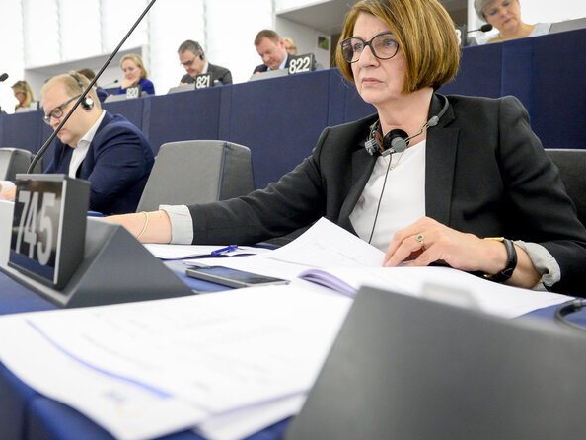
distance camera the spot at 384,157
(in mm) Looks like 1226 mm.
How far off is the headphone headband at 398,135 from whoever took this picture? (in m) Roughly 1.198 m.
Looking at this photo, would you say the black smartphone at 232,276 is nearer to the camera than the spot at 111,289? No
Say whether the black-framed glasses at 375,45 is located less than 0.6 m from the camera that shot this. No
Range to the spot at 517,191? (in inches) That's 41.5 in.
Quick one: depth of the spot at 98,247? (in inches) I'd estimate 26.2 in.
